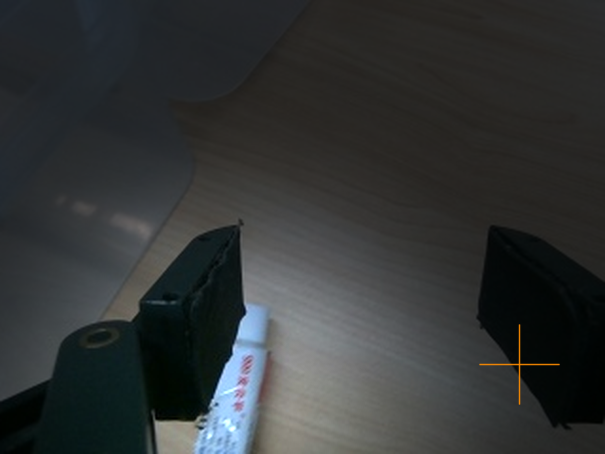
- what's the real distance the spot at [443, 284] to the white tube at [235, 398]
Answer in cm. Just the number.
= 10.9
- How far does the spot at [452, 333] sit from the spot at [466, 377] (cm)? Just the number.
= 2.0
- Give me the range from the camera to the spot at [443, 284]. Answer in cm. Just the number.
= 19.9
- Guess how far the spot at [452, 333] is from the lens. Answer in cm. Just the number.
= 19.0
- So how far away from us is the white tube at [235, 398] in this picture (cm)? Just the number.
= 16.9
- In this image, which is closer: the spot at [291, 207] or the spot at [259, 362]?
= spot at [259, 362]
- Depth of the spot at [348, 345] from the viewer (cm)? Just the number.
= 19.1
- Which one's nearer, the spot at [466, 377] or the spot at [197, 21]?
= spot at [466, 377]
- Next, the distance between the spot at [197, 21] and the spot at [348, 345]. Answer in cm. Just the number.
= 23.4
